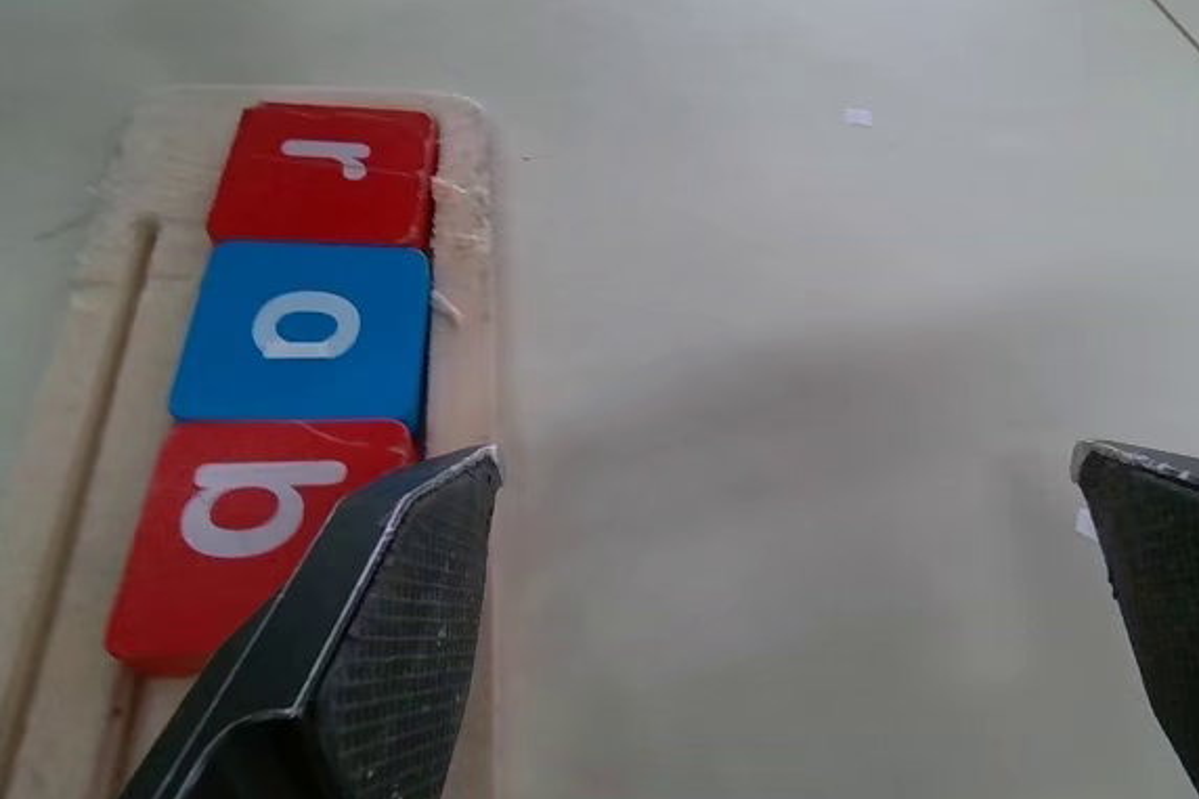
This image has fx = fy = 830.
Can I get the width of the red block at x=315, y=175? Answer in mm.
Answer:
32 mm
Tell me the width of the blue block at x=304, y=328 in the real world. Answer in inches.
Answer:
About 1.2 in, judging by the image.
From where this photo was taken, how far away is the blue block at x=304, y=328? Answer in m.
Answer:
Somewhere near 0.115 m.
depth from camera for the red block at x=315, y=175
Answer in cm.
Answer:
13.0 cm or so.
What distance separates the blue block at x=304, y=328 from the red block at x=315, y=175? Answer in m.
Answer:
~0.031 m
